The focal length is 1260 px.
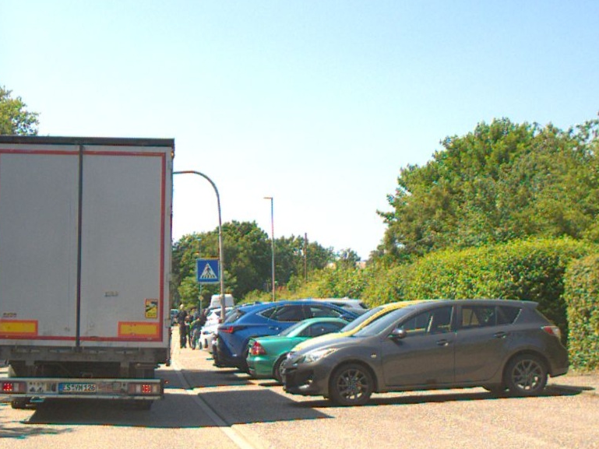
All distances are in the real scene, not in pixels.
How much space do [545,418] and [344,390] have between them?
3481 mm

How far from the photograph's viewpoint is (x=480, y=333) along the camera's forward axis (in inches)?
765

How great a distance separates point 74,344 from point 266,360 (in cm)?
916

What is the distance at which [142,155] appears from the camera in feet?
55.6

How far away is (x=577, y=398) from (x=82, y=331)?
785 cm

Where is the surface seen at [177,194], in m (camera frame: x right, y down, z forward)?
(-1.65, -0.38, 16.96)

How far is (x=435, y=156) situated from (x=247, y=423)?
51726 millimetres

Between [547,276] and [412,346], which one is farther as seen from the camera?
[547,276]

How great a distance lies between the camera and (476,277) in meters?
29.5

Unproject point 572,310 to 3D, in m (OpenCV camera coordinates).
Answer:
(5.19, 1.60, 24.97)

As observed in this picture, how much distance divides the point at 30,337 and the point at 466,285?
15185mm

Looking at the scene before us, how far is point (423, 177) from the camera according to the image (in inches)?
2563

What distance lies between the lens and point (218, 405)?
21.8 meters

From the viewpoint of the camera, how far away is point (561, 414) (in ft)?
56.4

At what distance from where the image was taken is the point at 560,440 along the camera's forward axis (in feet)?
45.7

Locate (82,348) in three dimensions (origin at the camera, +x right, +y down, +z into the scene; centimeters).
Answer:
(-286, 156, 1640)

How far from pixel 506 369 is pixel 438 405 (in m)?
1.16

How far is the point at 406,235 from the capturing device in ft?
174

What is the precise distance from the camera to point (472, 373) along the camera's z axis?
19.3 meters
